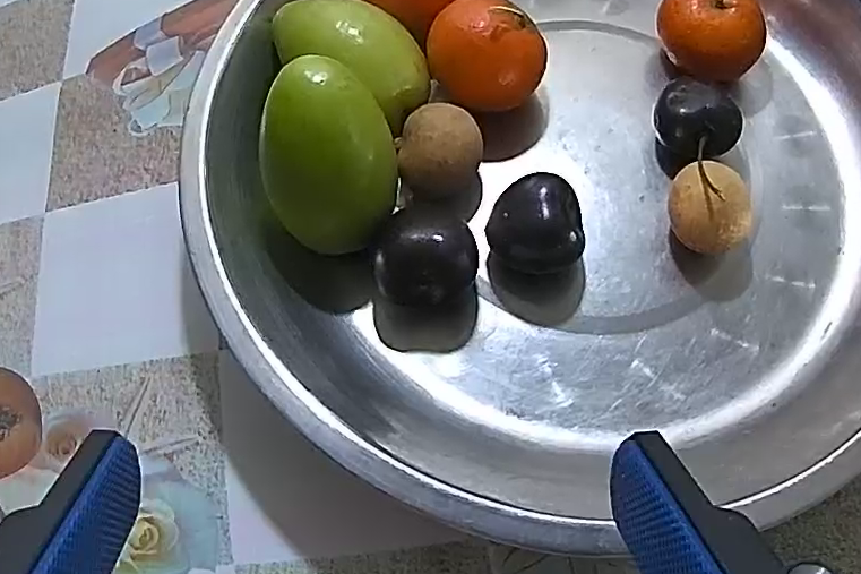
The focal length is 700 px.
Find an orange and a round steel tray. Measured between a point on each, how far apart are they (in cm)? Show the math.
Orange: pixel (483, 50), depth ~ 19.4 cm
Round steel tray: pixel (778, 362), depth ~ 16.9 cm
Gap in the image plane ~ 12.1 cm
Depth gap = 19.4 - 16.9 = 2.5 cm
Straight-line distance = sqrt(gap in the image plane**2 + depth gap**2) = sqrt(12.1**2 + 2.5**2) = 12.4 cm
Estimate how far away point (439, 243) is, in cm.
17.8
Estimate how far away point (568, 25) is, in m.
0.230
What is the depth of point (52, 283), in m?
0.218
